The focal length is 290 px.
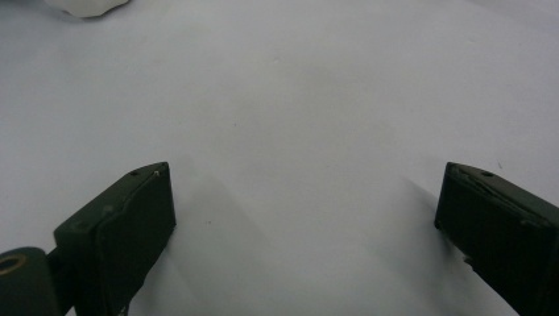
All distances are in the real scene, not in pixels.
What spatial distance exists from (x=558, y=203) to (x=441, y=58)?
7.3cm

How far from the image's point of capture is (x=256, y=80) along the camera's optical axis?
0.413ft

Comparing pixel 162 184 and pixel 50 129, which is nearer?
pixel 162 184

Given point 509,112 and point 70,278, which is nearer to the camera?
point 70,278

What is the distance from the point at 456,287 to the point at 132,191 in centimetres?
9.7

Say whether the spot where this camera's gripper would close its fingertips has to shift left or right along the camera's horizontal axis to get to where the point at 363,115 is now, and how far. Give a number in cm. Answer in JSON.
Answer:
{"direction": "right", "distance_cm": 2.6}

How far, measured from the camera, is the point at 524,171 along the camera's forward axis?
0.344ft

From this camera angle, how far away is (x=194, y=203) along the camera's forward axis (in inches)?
3.94

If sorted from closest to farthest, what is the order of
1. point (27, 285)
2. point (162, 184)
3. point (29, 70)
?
point (27, 285), point (162, 184), point (29, 70)

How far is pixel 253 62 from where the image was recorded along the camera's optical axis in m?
0.13

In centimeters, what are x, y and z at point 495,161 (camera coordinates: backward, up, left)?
(-10.7, -0.1, -8.1)

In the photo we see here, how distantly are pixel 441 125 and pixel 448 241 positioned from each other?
46 millimetres

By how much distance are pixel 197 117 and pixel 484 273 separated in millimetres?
106

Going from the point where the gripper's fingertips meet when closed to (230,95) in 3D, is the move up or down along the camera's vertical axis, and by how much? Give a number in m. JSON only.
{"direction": "up", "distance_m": 0.033}

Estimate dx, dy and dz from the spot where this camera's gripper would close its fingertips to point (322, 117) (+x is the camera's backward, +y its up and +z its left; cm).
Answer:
(-0.4, 2.3, -0.9)

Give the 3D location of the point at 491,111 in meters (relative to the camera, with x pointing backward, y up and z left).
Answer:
(-0.117, 0.019, -0.088)

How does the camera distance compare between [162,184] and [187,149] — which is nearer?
[162,184]

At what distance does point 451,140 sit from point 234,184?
0.09m

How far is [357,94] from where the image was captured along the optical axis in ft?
0.40

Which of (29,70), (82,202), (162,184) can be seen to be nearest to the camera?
(162,184)

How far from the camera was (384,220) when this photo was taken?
9.7 cm

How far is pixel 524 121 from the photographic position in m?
0.12

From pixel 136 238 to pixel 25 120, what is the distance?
9.4 centimetres

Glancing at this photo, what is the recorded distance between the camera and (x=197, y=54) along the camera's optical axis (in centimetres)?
13.4

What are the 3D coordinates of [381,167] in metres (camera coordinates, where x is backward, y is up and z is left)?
(-0.106, -0.004, -0.038)

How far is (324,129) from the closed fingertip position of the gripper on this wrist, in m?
0.02

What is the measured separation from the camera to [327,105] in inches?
4.69
